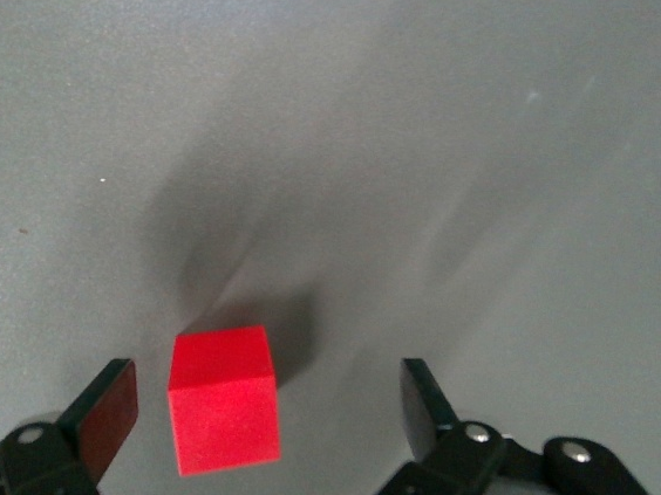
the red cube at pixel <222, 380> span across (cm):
3.2
